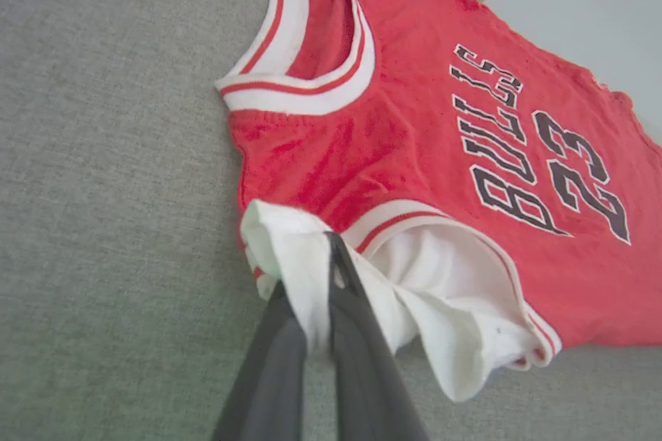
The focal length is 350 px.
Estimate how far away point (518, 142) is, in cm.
24.6
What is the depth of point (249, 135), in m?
0.16
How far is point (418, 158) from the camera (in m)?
0.19
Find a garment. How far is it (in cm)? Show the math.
Location: (453, 144)
Endpoints: (269, 7), (649, 344)
Apparent size = √((649 − 269)² + (344 − 7)²) = 508 px
Physical size ≈ 31.8 cm
Distance from the camera = focal length × physical size ÷ apparent size = 350 × 31.8 ÷ 508 = 21.9 cm
